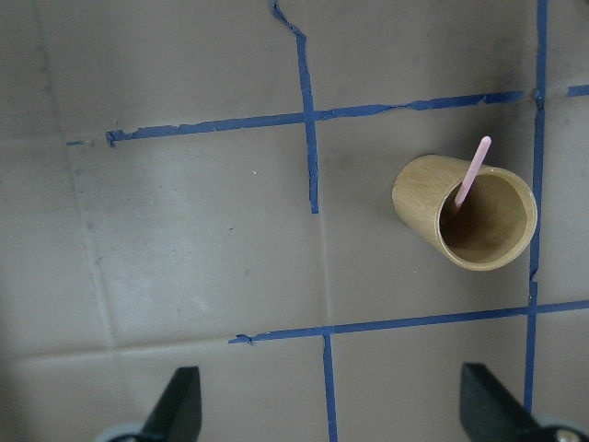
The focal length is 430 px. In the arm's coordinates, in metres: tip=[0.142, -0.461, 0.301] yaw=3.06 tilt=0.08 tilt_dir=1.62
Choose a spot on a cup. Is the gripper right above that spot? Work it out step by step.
Cup: at (490, 232)
Where the gripper would land: (305, 227)
Offset right in the image ≈ 0.164 m
Offset up in the image ≈ 0.008 m
Image right, in the arm's axes = (cos(yaw), sin(yaw)) = (cos(3.06), sin(3.06)) = (-0.997, 0.082)
Image up, in the arm's axes = (-sin(yaw), cos(yaw)) = (-0.082, -0.997)
Move = offset right × image right + offset up × image up = 0.164 × (-0.997, 0.082) + 0.008 × (-0.082, -0.997) = (-0.164, 0.005) m
Target = tip + move = (0.142, -0.461) + (-0.164, 0.005) = (-0.022, -0.456) m
Distance to move = √((-0.164)² + 0.005²) = 0.164 m
Lined up (within 0.02 m)? 0.164 ≥ 0.02, so no
